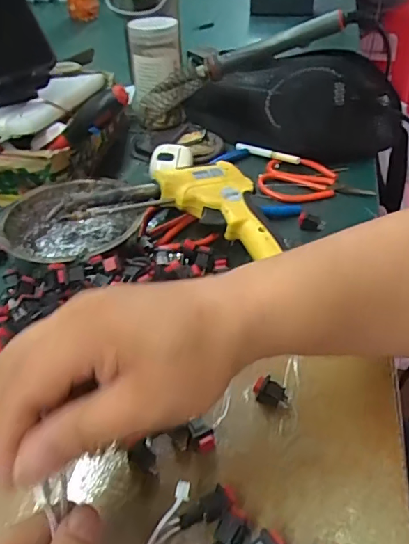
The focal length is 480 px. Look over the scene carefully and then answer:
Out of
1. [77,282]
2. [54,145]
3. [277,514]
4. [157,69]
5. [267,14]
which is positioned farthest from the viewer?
[267,14]

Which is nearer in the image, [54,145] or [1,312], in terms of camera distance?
[1,312]

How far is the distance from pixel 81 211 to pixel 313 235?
0.214 m

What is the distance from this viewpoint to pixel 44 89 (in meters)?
0.495

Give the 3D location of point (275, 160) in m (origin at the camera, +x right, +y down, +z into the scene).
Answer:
(0.079, -0.124, 0.538)

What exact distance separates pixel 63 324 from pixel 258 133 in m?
0.408

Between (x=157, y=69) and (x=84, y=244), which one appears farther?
(x=157, y=69)

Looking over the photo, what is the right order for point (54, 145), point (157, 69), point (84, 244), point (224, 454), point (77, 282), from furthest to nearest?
point (157, 69) → point (54, 145) → point (84, 244) → point (77, 282) → point (224, 454)

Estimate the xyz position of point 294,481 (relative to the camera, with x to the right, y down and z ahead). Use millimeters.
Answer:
(53, 123, 290)

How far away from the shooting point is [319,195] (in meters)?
0.498

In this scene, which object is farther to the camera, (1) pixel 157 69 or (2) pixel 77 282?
(1) pixel 157 69

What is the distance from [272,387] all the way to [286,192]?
24.0 cm

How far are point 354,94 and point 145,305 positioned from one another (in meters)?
0.434

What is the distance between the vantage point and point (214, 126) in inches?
23.35

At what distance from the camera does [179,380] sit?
0.210 meters

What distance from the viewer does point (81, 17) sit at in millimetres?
993

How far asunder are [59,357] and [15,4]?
0.405 m

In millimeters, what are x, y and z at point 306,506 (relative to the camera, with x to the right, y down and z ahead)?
(57, 132, 278)

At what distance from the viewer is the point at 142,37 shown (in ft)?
1.785

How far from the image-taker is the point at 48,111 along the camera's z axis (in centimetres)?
44.0

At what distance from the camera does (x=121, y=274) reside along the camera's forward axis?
369 mm

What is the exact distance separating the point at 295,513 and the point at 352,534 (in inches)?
1.21

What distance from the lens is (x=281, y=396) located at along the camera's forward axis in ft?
1.064
